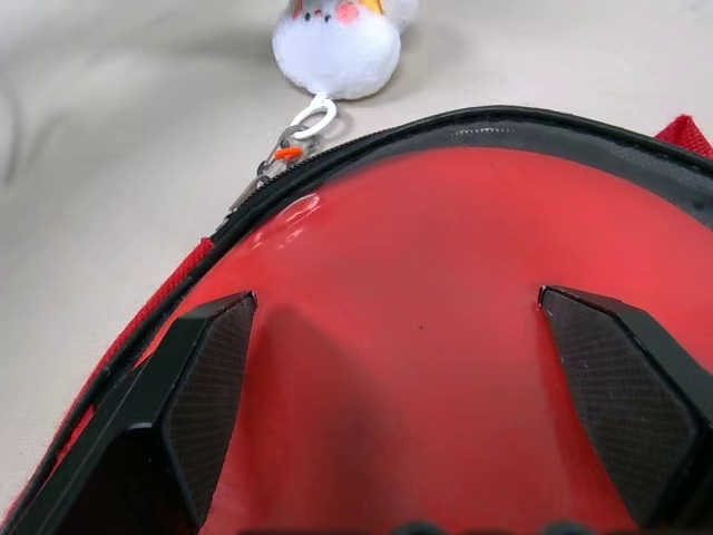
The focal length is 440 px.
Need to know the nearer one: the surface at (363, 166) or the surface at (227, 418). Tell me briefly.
Should be the surface at (227, 418).
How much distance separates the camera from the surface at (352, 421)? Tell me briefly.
About 0.098 m.
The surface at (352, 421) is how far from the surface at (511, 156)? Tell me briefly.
0.092 m
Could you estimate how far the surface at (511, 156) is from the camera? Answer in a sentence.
The surface at (511, 156) sits about 0.134 m away.
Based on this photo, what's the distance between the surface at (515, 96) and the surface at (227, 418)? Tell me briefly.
Around 0.178 m, point to point.
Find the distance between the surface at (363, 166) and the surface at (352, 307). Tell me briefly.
Straight line: 0.053 m.
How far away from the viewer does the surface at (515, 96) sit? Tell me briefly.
0.190 m or so.
